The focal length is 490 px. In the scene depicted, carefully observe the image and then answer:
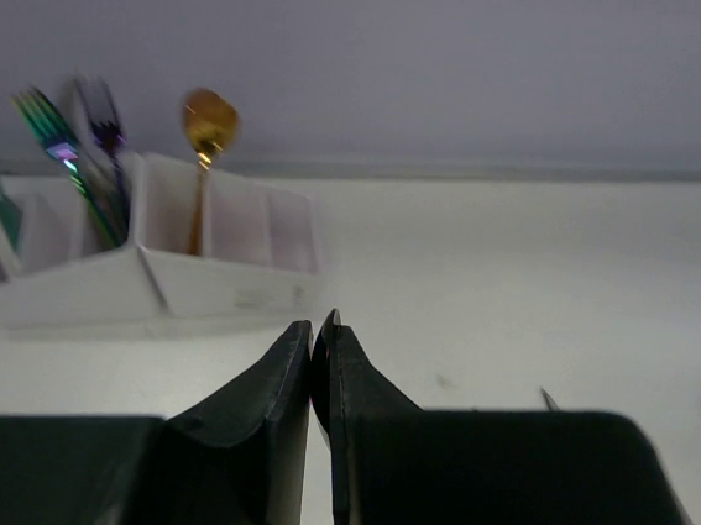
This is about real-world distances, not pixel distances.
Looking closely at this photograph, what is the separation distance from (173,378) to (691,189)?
71.8 cm

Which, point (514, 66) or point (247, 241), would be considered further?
point (514, 66)

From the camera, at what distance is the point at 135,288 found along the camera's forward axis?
41.7cm

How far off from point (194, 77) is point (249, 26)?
0.269 feet

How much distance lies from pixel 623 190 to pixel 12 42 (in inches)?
28.43

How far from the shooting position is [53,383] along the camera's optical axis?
416 millimetres

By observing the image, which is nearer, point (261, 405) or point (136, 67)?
point (261, 405)

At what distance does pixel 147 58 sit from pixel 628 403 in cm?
59.8

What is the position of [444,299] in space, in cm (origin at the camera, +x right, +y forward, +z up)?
(10.2, 52.7, -4.1)

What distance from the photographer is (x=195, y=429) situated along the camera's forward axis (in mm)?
68

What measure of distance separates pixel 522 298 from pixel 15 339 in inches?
20.22

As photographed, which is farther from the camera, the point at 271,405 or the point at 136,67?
the point at 136,67

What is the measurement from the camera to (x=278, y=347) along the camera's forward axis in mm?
118

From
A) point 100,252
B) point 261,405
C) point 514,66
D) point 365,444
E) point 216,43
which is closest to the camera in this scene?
point 365,444

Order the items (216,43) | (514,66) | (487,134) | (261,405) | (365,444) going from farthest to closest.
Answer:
1. (487,134)
2. (514,66)
3. (216,43)
4. (261,405)
5. (365,444)

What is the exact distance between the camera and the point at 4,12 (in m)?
0.415

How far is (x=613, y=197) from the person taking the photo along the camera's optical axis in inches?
25.64

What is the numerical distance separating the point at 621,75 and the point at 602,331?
293mm

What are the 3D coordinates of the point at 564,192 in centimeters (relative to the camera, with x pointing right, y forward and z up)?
(28.0, 64.0, 9.2)

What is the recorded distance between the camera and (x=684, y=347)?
547 mm

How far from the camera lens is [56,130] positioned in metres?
0.367

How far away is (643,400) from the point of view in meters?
0.504

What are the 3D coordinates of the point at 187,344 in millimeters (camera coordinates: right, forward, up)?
(-156, 455, -78)
